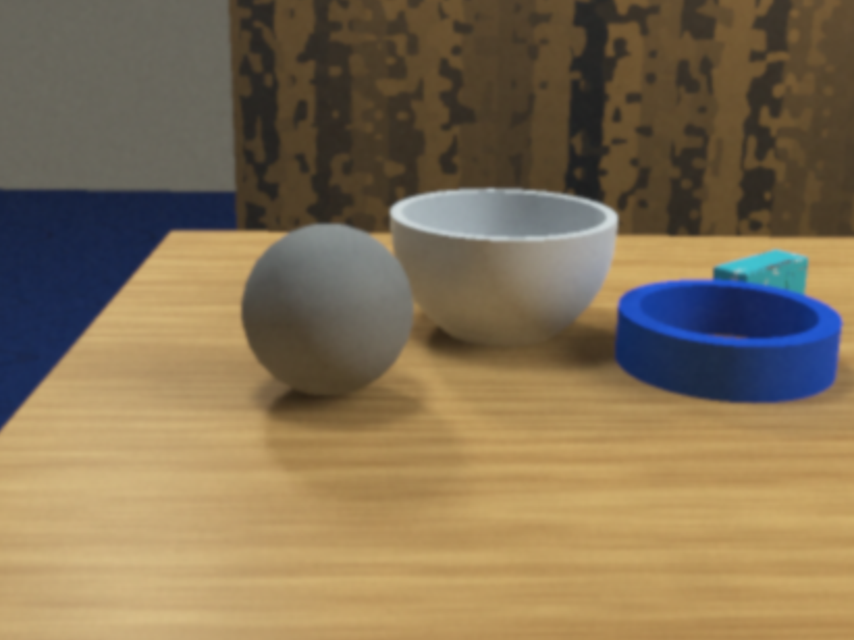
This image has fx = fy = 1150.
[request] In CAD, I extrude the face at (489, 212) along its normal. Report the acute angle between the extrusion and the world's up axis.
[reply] 86 deg.
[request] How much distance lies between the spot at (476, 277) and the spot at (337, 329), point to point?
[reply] 3 in.
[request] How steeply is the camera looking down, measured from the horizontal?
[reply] 18 deg.
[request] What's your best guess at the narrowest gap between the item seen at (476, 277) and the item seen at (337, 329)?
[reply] 1 in.
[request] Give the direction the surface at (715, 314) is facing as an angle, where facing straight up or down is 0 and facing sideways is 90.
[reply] 90 deg.
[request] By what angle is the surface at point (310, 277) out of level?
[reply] 52 deg.
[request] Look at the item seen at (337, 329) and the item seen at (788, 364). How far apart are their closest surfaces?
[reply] 4 in.
